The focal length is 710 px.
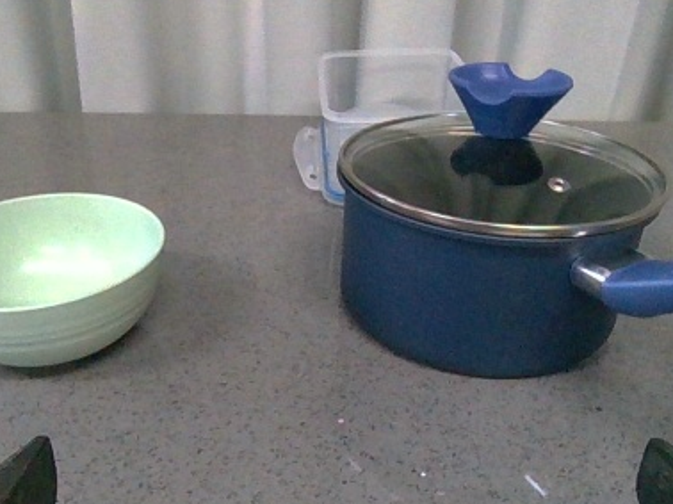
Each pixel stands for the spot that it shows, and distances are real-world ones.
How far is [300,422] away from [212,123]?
0.475 metres

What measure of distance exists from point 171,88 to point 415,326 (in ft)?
1.691

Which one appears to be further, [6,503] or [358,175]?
[358,175]

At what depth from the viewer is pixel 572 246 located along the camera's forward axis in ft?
1.069

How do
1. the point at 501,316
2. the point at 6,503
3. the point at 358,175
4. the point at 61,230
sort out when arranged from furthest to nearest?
the point at 61,230, the point at 358,175, the point at 501,316, the point at 6,503

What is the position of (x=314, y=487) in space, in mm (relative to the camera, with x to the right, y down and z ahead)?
(-9, 98, 292)

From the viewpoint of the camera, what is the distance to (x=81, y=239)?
1.366ft

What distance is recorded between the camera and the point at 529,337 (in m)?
0.351

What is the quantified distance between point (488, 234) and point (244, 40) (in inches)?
19.79

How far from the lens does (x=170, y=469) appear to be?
0.297m

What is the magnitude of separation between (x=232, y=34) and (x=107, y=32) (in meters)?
0.128

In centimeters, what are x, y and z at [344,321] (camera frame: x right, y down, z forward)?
(0.4, 4.0, 40.9)

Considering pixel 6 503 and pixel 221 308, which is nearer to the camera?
pixel 6 503

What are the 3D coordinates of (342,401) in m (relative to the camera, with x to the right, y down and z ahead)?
(0.003, 0.073, 0.344)

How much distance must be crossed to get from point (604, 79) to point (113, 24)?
0.509 meters

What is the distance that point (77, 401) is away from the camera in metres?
0.334

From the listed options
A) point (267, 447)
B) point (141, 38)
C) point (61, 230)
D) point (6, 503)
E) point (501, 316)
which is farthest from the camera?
point (141, 38)

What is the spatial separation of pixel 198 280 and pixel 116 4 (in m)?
0.401

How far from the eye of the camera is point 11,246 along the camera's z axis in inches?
15.92

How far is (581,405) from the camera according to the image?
35.1 cm

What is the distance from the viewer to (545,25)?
0.741 m

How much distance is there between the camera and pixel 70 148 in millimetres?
668

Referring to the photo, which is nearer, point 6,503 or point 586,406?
point 6,503
